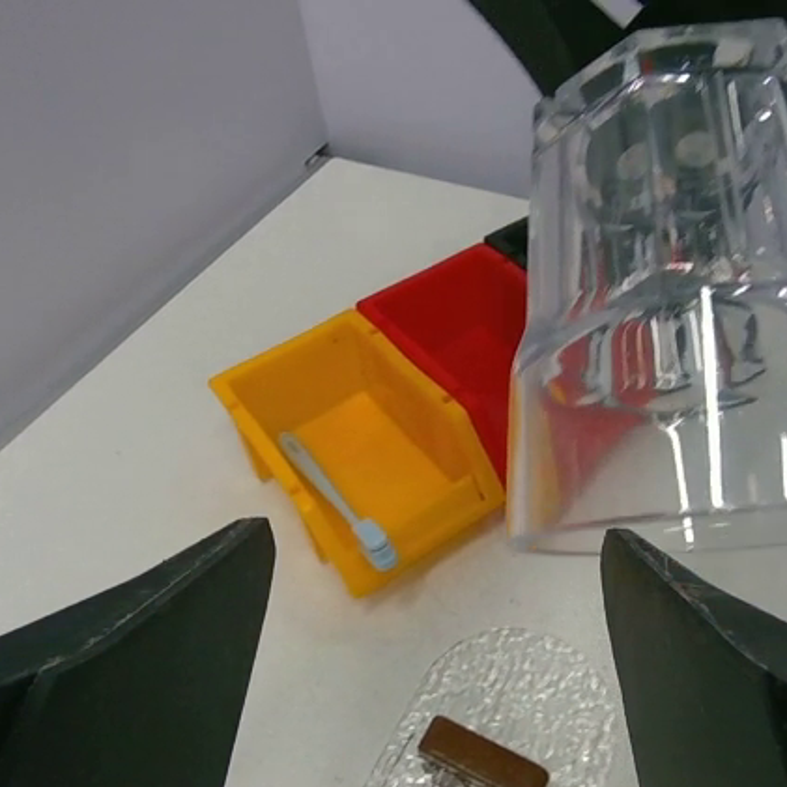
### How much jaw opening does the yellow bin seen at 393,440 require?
Roughly 12.0 centimetres.

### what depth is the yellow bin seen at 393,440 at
Roughly 56.0 centimetres.

